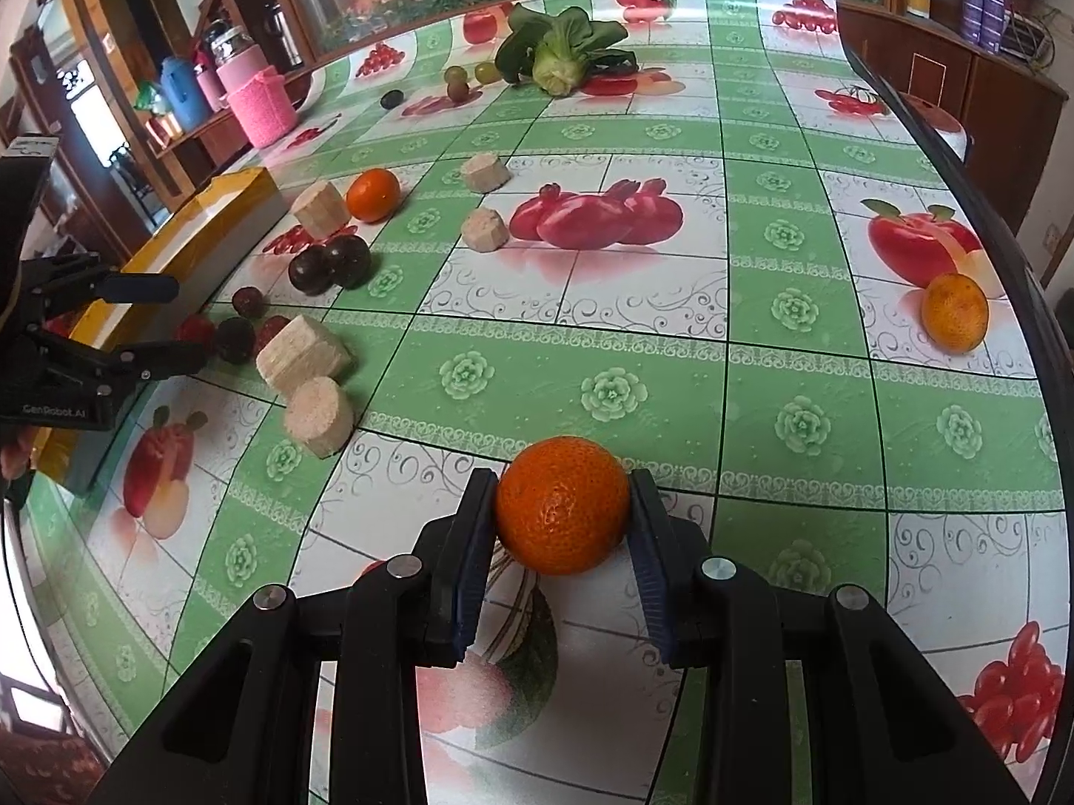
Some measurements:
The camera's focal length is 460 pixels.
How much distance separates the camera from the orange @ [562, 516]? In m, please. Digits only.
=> 0.098
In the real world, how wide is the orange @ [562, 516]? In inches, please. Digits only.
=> 1.3
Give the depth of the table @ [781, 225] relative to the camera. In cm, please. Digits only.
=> 19.4
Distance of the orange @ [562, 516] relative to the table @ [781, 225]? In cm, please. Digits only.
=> 17.6
